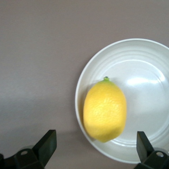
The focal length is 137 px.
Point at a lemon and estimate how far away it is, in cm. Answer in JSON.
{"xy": [105, 111], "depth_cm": 17.4}
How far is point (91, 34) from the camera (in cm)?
23.6
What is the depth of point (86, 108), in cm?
18.3
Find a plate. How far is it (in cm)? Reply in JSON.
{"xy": [160, 105], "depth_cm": 23.7}
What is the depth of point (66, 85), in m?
0.230
